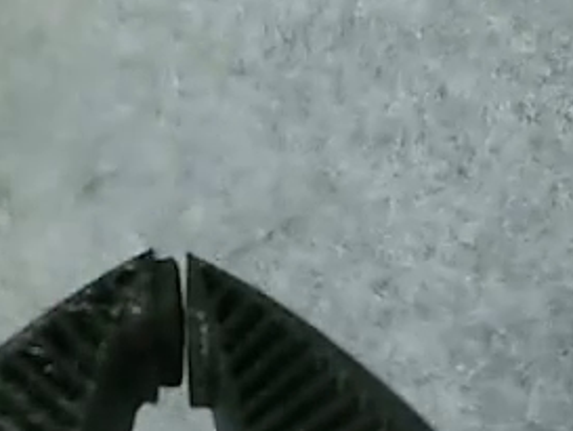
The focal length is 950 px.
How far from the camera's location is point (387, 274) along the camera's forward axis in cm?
29.2

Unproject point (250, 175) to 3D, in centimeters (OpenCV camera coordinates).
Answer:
(-1.1, -1.2, 29.3)

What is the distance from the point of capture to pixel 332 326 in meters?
0.288

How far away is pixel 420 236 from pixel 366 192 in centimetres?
2.1

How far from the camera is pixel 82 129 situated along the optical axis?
11.45 inches

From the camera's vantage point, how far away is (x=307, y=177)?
0.294 metres

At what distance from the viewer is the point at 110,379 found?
107 mm

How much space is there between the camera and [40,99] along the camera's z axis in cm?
29.1

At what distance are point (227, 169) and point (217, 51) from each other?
38 mm

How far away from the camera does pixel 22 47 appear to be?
11.58 inches

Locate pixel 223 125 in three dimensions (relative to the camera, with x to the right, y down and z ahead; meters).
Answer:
(-0.020, -0.028, 0.295)

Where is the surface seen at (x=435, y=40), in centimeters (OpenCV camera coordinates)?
(4.7, -5.5, 30.6)

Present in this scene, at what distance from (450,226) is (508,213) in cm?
1.8

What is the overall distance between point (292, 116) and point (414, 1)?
0.182ft

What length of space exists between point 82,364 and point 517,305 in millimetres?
209

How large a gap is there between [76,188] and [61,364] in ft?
0.617

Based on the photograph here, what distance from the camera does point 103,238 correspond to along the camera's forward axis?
28.5 centimetres

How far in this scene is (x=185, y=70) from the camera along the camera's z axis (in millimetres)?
297
